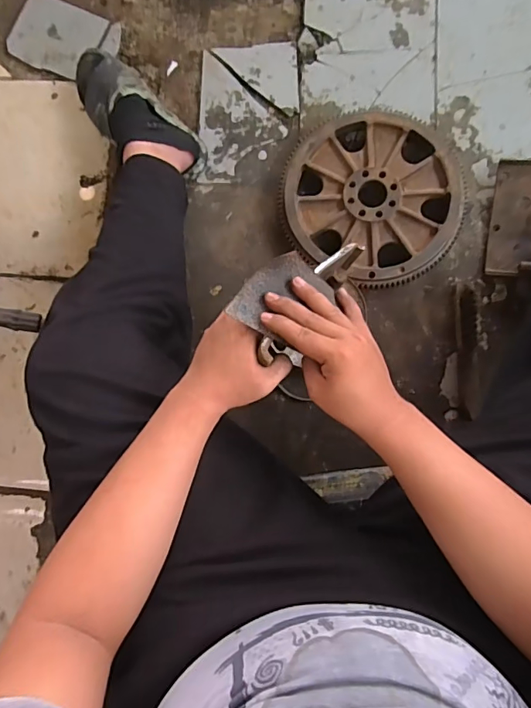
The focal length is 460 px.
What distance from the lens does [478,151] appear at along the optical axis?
2.622ft

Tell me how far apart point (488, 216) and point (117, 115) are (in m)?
0.659

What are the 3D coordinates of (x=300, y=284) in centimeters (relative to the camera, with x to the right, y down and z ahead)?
(3.7, -7.3, 48.4)

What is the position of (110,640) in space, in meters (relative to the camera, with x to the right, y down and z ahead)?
(-0.133, 0.246, 0.403)

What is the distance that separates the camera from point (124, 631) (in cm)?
41.7

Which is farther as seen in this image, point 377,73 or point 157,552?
point 377,73

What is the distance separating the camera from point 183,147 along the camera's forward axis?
800 mm

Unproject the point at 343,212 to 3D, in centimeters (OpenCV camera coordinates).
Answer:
(13.5, -24.4, 78.5)

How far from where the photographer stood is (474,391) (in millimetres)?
762

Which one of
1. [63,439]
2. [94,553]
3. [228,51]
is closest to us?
[94,553]

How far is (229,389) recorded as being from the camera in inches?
18.57

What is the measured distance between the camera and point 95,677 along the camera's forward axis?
14.58 inches

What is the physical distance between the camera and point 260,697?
1.060 feet

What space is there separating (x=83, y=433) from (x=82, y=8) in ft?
2.745

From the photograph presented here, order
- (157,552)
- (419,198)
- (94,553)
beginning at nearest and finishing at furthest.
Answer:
(94,553) → (157,552) → (419,198)

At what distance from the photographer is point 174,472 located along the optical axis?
1.476 feet

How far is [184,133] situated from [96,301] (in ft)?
1.320

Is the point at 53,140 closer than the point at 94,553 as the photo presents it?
No

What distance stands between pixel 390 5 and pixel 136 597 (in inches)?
39.16

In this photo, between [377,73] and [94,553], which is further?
[377,73]

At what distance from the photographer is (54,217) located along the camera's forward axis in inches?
35.04

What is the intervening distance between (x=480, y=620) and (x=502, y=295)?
21.56 inches

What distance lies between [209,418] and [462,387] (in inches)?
19.52
